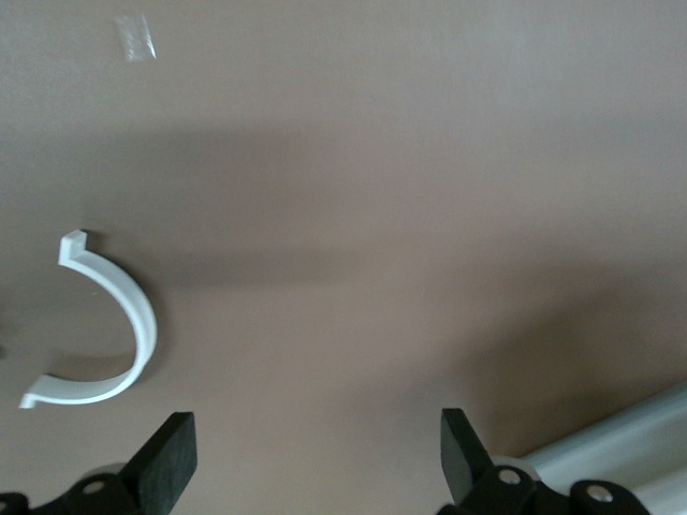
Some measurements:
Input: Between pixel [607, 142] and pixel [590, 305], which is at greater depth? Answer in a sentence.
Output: My answer is pixel [590, 305].
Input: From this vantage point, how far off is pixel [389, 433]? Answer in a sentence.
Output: The camera is 18.2 inches from pixel [389, 433].
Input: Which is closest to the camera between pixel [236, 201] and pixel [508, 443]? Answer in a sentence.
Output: It looks like pixel [236, 201] is nearer.
